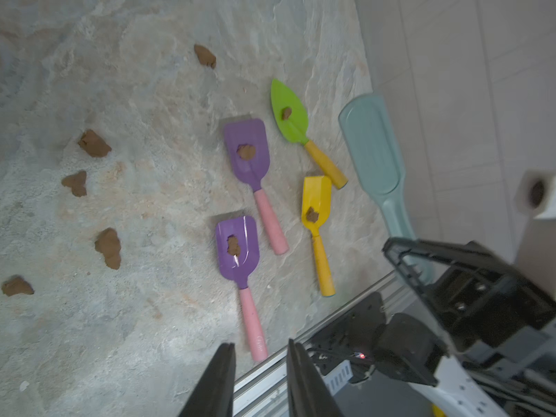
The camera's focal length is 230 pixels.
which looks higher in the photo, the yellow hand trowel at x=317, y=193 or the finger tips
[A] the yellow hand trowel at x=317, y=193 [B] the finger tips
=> [A]
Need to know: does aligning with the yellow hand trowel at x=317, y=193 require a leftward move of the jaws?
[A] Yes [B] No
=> [B]
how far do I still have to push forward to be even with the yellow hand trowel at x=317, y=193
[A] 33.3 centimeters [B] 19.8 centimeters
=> [A]
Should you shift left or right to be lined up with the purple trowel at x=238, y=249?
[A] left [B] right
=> [A]
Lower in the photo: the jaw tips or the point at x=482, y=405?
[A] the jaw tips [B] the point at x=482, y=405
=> [B]
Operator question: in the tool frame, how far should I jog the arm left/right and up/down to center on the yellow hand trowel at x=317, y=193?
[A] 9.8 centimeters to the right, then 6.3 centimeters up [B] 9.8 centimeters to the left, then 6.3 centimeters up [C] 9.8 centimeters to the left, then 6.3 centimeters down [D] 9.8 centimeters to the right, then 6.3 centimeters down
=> [D]
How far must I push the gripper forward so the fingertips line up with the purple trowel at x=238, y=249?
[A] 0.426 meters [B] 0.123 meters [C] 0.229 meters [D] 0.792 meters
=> [C]
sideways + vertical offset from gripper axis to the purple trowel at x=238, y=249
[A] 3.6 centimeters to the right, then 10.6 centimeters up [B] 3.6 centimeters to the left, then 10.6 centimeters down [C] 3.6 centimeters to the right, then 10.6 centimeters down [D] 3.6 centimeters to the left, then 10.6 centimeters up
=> [B]
